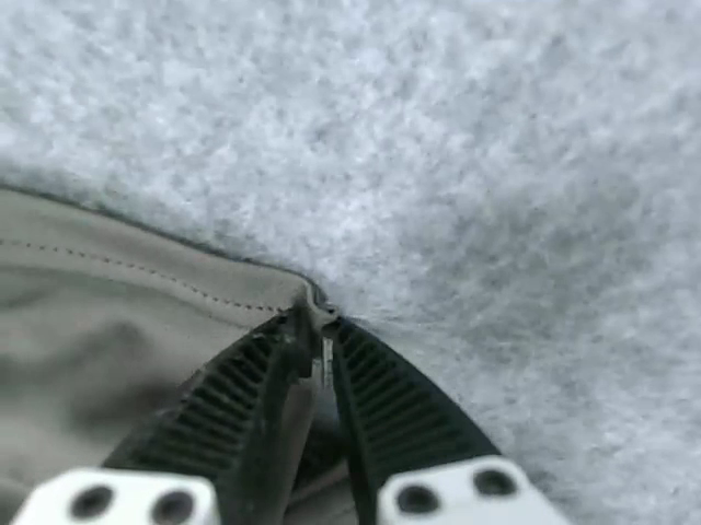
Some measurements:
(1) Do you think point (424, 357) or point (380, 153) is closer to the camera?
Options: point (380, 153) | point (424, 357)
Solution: point (380, 153)
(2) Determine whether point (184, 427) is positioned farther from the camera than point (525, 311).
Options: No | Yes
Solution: No
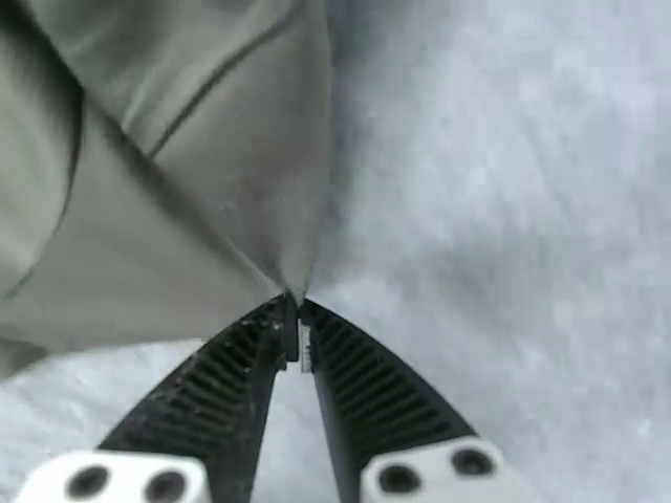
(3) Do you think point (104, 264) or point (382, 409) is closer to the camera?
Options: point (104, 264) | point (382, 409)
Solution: point (382, 409)
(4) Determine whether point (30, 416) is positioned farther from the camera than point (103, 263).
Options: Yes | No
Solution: Yes
